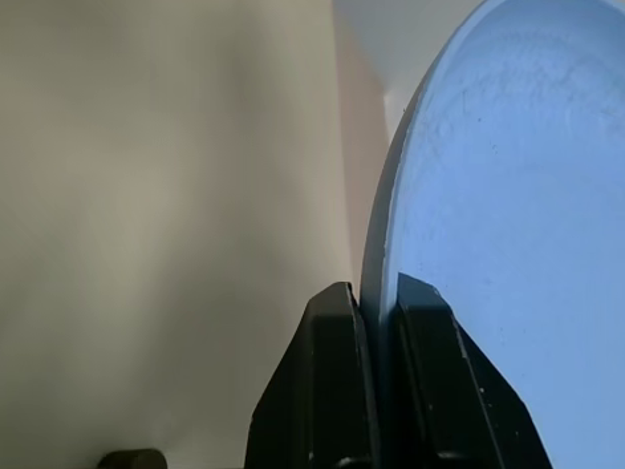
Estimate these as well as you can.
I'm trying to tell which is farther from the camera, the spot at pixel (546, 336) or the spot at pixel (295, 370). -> the spot at pixel (546, 336)
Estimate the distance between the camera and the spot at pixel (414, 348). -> about 7 centimetres
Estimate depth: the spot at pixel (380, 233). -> about 8 centimetres
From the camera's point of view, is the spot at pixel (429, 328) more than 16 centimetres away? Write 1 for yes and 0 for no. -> 0
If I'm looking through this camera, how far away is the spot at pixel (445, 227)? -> about 12 centimetres
